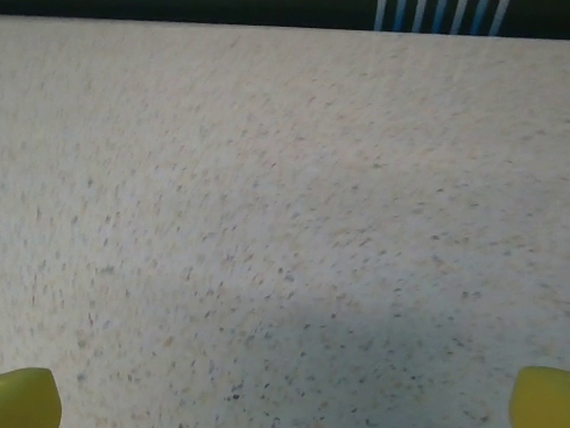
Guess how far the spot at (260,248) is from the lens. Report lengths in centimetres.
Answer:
26.4 centimetres.
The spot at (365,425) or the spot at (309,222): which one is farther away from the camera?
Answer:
The spot at (309,222).
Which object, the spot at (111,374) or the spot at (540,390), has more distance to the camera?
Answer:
The spot at (111,374).
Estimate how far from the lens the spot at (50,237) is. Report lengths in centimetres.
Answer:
26.8 centimetres.
